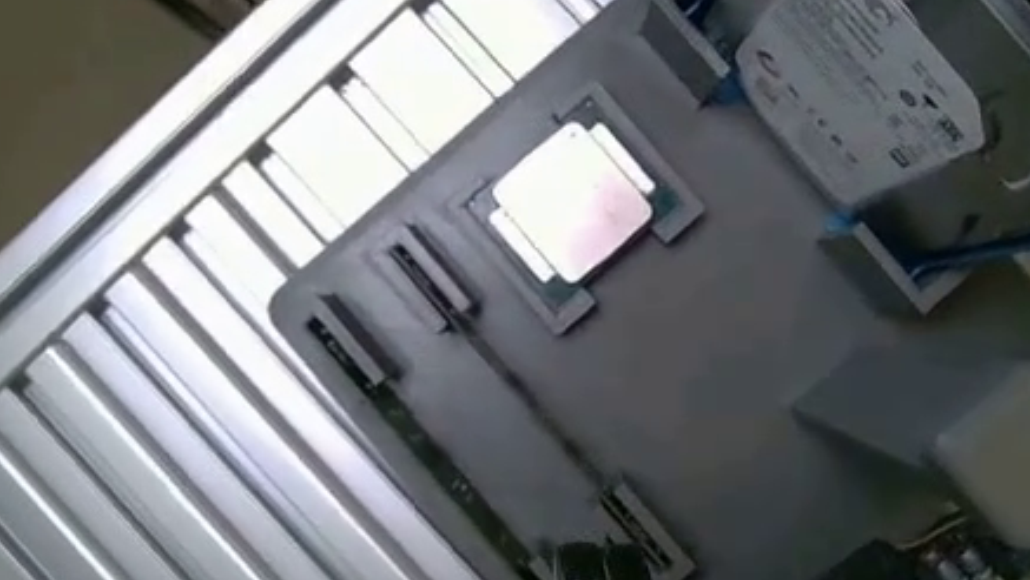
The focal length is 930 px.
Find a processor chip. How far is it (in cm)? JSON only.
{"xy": [571, 201], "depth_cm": 30.3}
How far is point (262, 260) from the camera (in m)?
0.329
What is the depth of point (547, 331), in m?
0.316
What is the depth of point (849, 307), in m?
0.313
